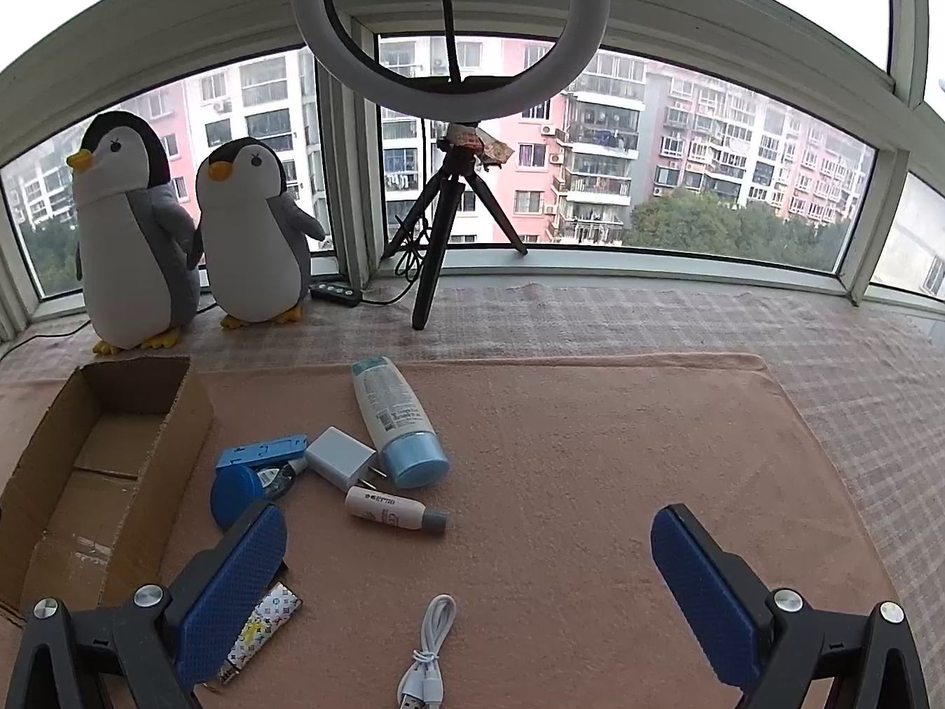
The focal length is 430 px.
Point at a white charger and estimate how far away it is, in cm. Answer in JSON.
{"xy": [338, 456], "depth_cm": 30.0}
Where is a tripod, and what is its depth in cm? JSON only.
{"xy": [447, 11], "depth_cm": 26.3}
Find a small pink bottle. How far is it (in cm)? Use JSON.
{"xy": [396, 511], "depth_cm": 27.3}
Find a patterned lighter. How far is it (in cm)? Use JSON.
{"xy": [258, 629], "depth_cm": 20.9}
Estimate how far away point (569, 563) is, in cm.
26.1
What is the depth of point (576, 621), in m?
0.230
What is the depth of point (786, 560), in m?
0.244
